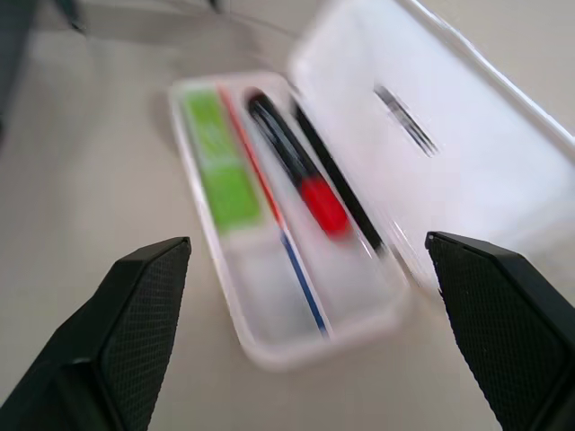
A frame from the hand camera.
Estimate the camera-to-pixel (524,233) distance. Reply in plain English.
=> The depth is 16.6 cm.
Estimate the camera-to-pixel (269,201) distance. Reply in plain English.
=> The depth is 21.8 cm.
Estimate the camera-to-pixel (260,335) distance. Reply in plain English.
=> The depth is 16.5 cm.
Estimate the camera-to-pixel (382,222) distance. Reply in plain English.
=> The depth is 21.1 cm.
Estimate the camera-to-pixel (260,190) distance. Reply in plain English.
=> The depth is 22.3 cm.
